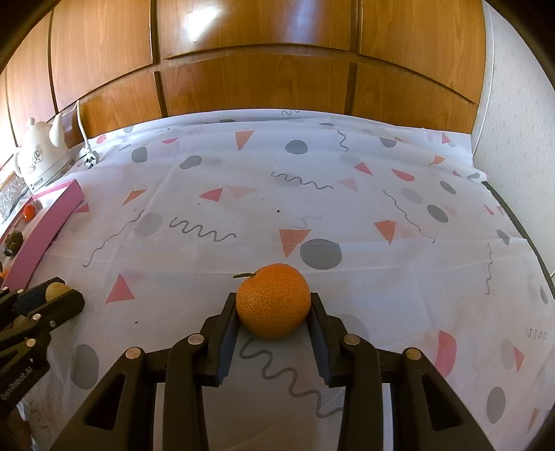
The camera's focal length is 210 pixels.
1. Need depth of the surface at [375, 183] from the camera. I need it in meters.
The surface at [375, 183] sits about 0.219 m away.
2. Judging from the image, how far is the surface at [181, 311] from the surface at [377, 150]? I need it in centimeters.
My estimate is 29.7 cm.
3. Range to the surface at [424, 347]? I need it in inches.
The camera is 3.7 in from the surface at [424, 347].
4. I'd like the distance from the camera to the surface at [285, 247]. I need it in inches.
6.1 in or so.
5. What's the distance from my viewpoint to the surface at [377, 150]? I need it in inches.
10.0 in.
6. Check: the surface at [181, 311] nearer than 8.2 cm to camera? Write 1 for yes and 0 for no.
0
